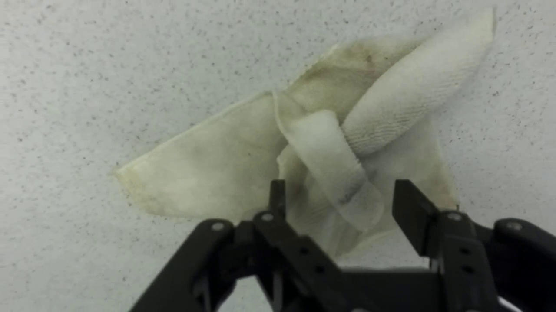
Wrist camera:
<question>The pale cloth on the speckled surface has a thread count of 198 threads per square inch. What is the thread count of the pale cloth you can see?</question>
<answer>Its thread count is 198 threads per square inch.</answer>
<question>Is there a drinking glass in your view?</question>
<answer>No, there isn't.</answer>
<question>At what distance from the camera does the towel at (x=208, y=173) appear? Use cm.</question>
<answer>22.0</answer>
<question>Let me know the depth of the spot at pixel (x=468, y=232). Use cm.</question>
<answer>11.0</answer>
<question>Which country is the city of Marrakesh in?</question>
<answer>Morocco</answer>
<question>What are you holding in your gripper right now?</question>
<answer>My gripper is open and doesn't appear to be holding anything.</answer>
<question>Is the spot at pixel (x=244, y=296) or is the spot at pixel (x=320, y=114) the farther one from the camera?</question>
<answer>spot at pixel (x=244, y=296)</answer>
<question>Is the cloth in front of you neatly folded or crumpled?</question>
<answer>Crumpled and twisted</answer>
